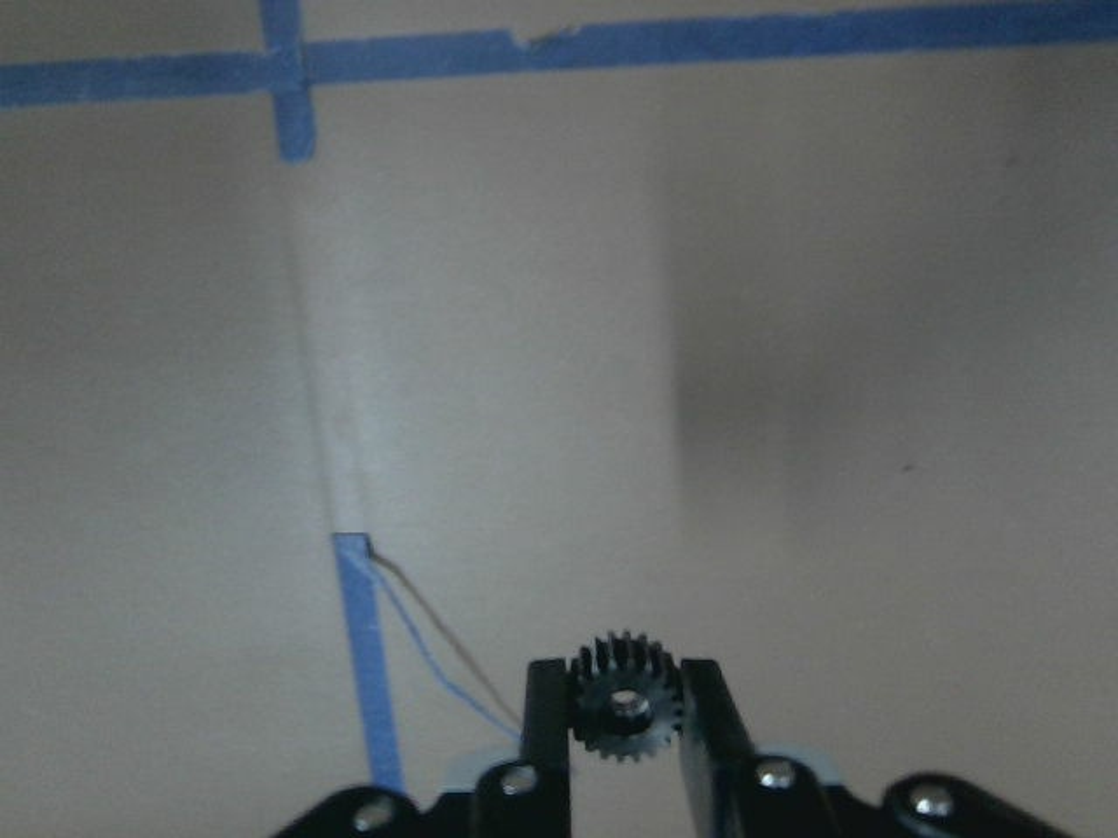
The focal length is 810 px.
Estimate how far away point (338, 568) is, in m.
0.236
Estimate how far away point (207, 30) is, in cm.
19.7
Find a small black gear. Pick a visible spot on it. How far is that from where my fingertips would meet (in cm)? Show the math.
Where the fingertips would meet: at (622, 711), depth ~ 16.0 cm
Small black gear: at (626, 693), depth ~ 15.7 cm
Ahead = object depth - fingertip depth = 15.7 - 16.0 = -0.3 cm
Right of the fingertips ~ 0.1 cm
Down from the fingertips ~ -0.5 cm
Distance = sqrt(ahead**2 + right**2 + down**2) = sqrt((-0.3)**2 + 0.1**2 + (-0.5)**2) = 0.6 cm
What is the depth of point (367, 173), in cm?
20.5
